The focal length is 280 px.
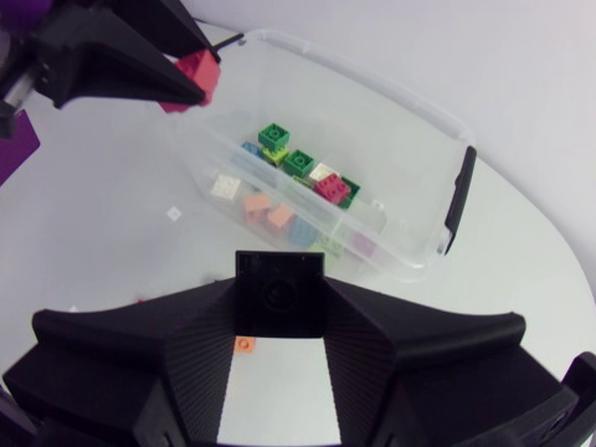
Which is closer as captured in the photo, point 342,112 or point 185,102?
point 185,102

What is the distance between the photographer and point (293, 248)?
30.1cm

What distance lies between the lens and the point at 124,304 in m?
0.286

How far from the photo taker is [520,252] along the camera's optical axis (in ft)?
1.280

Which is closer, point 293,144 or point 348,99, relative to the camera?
point 348,99

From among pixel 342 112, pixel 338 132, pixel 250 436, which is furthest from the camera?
pixel 338 132

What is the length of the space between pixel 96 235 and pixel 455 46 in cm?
65.8

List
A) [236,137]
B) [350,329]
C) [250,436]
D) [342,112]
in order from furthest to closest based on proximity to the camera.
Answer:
[236,137] > [342,112] > [250,436] > [350,329]

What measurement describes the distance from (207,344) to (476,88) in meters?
0.568

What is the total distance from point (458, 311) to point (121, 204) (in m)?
0.496

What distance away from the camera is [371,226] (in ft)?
1.234

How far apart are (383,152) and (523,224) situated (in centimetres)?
36.6

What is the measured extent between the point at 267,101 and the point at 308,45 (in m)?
0.107

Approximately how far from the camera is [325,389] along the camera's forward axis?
27.4 cm

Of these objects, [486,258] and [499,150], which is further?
[499,150]

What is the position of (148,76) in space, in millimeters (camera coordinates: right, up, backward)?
(-68, 67, -104)

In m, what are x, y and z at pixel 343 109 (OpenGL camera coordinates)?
(0.055, 0.133, -0.311)

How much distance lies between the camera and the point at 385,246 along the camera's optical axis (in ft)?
0.538

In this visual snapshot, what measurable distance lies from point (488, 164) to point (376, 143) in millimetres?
364

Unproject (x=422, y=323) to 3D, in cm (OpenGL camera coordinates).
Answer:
(2.5, -2.0, -4.9)

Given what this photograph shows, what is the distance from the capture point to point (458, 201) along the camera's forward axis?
0.183 metres

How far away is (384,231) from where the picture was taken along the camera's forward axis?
1.230 ft

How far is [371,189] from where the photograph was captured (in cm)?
37.0
